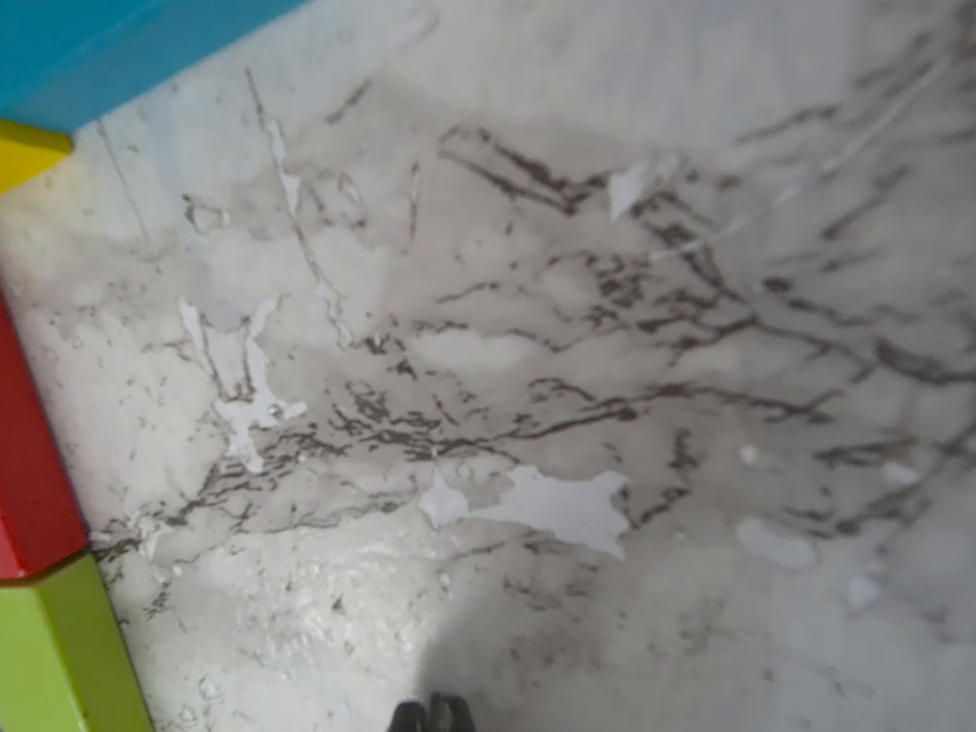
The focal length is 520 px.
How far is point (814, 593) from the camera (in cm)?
7.4
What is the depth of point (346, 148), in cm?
7.8
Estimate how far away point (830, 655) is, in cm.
7.5
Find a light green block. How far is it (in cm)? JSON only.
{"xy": [43, 636], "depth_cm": 10.9}
